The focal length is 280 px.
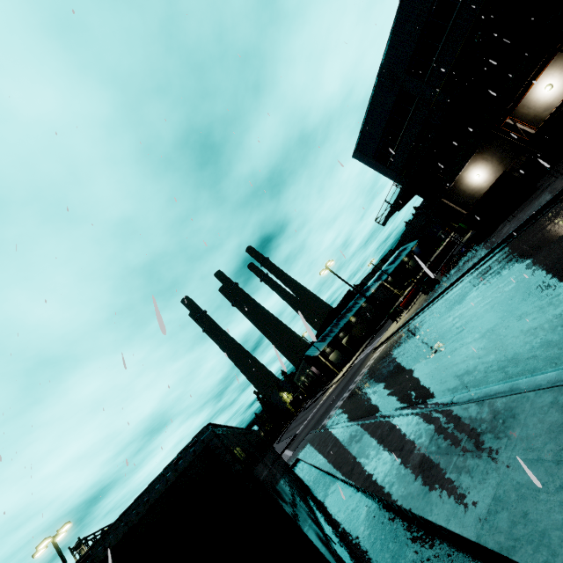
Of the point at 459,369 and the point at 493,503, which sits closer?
the point at 493,503

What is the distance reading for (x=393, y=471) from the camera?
22.6ft

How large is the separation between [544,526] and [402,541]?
365cm

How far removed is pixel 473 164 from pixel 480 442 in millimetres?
26224

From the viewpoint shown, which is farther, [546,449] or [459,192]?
[459,192]

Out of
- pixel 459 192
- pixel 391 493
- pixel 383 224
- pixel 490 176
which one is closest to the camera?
pixel 391 493

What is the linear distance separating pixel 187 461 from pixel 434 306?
20.2 meters

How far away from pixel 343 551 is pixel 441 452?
4.20m

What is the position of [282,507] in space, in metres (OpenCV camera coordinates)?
(0.02, 3.26, 4.07)

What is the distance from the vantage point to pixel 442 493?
4820 millimetres

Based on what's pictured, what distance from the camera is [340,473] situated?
33.8ft

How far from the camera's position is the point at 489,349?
7.81m

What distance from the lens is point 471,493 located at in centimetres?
425

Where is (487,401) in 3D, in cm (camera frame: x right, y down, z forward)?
(409, 238, 558)

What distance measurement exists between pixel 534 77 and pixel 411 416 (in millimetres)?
21708

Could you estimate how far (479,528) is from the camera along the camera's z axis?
3695 millimetres

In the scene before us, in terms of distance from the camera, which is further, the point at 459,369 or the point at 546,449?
the point at 459,369

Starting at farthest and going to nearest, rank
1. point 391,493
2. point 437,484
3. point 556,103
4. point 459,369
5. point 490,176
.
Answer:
point 490,176 > point 556,103 > point 459,369 > point 391,493 > point 437,484

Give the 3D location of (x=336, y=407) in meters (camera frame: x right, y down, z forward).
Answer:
(5.18, 11.88, 26.50)

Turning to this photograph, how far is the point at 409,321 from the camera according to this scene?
24750 mm

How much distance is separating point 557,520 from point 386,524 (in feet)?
15.5

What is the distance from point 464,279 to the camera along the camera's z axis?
1766 cm

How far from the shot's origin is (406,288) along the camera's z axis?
61.2 meters
